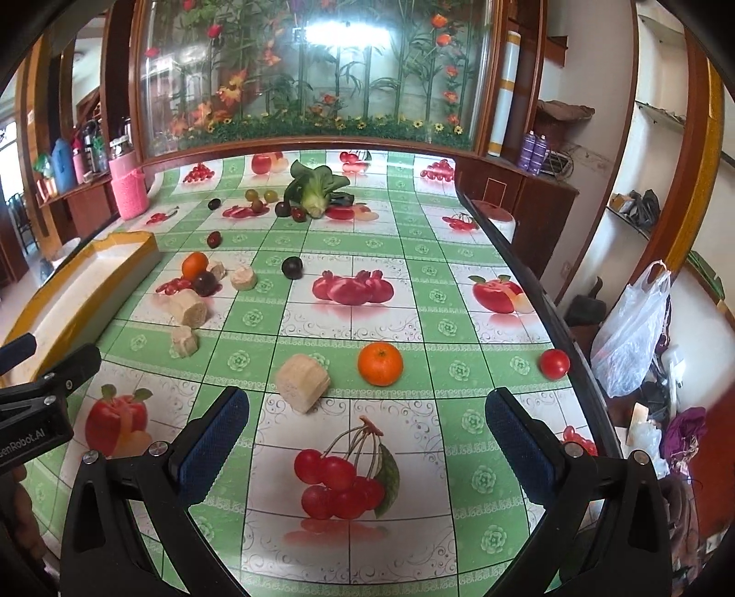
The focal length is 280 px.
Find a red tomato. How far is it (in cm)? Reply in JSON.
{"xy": [555, 363], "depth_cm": 21.6}
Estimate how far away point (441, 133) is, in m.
1.160
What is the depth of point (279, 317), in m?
0.266
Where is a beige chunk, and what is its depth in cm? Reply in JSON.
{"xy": [302, 380], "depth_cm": 18.2}
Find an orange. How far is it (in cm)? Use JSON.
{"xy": [379, 361], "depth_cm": 20.7}
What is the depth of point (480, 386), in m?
0.222
